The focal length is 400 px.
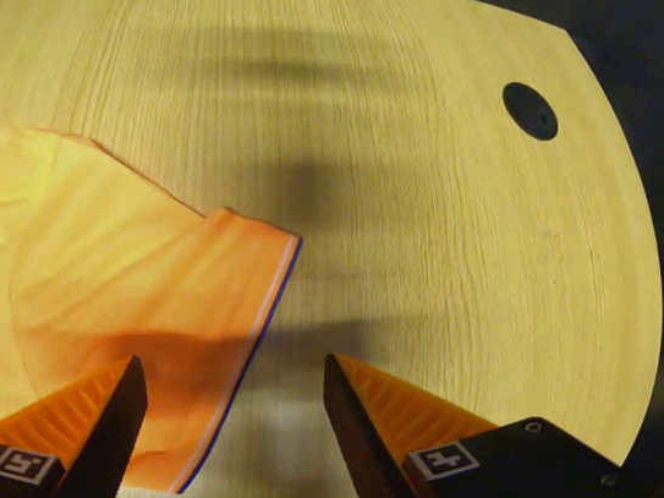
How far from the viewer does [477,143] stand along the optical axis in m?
0.225

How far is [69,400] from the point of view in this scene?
0.098 m

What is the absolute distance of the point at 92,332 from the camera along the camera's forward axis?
0.469 ft

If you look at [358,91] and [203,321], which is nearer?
[203,321]

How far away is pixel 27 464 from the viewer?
5.6 cm

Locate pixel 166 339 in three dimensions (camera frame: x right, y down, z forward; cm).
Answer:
(-6.7, 4.5, 15.2)

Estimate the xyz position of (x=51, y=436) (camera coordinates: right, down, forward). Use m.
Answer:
(-0.070, 0.064, 0.077)

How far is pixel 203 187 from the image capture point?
17.3 cm

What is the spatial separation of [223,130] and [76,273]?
10.8 cm

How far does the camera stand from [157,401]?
14.4 cm

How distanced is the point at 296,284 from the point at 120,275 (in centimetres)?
7.8

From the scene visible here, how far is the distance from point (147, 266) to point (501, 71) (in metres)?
0.286

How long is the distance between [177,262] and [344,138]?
111 mm

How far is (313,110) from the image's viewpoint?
0.660 ft

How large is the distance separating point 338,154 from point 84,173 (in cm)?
12.7

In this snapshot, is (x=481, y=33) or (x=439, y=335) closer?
(x=439, y=335)

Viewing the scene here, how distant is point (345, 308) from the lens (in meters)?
0.177

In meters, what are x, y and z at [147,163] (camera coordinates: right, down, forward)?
(-0.088, -0.046, 0.169)

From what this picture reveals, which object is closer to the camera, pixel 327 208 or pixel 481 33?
pixel 327 208

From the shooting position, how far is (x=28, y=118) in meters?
0.155

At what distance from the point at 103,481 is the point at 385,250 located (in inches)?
6.23

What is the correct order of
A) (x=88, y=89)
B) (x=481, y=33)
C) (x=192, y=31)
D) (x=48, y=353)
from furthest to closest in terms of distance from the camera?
(x=481, y=33) > (x=192, y=31) > (x=88, y=89) > (x=48, y=353)

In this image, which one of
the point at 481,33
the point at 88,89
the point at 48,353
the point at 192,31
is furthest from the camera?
the point at 481,33
